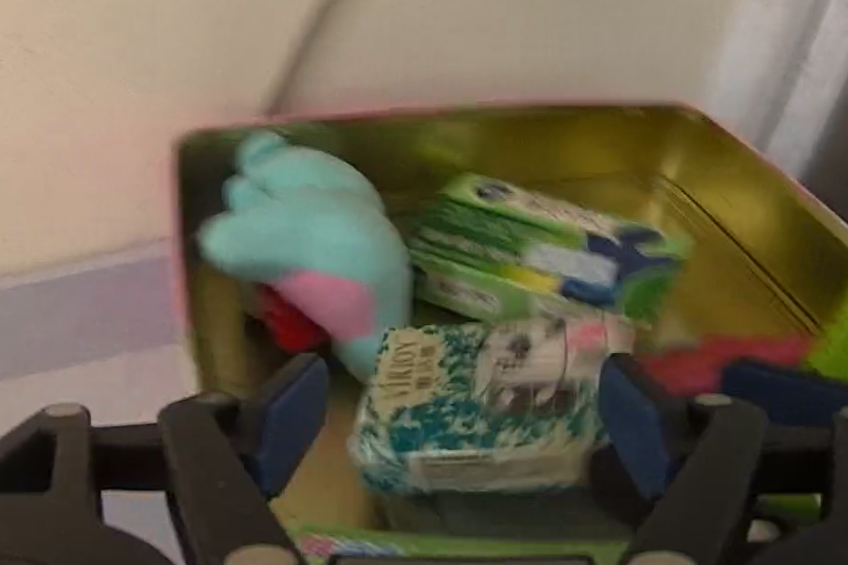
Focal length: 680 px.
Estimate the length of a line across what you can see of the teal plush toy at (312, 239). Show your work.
Actual span ≈ 8.4 cm
Edges: (233, 178), (410, 314)
Span in the image = sqrt((410 - 233)^2 + (314 - 178)^2) = 223 px
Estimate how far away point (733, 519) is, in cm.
6.6
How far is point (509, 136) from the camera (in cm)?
35.9
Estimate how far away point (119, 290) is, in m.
0.28
